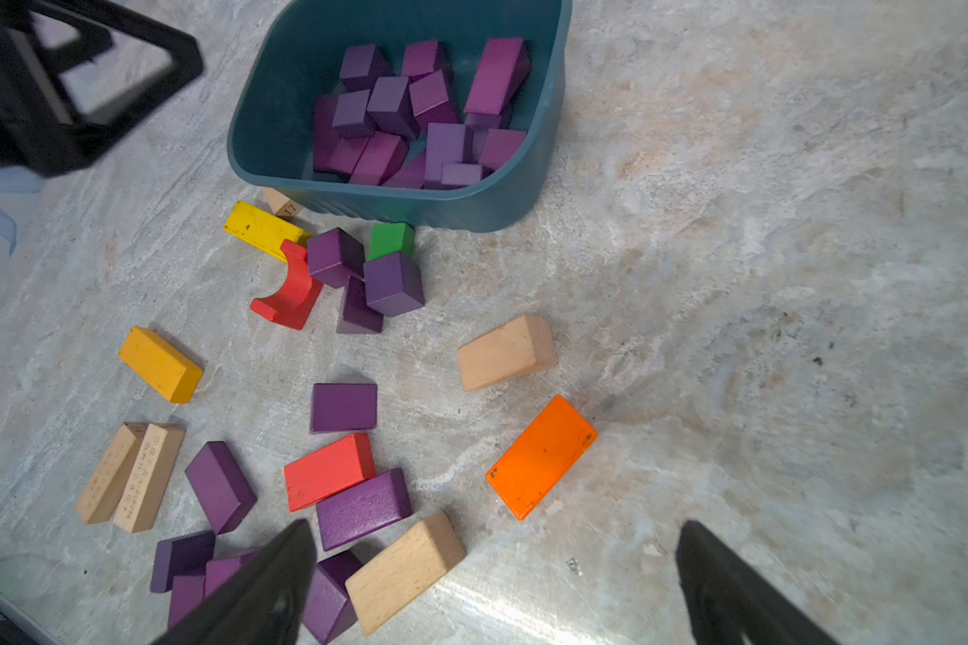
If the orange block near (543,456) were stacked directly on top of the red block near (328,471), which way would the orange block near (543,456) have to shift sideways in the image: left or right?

left

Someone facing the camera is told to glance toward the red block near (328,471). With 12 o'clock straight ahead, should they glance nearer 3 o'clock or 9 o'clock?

3 o'clock

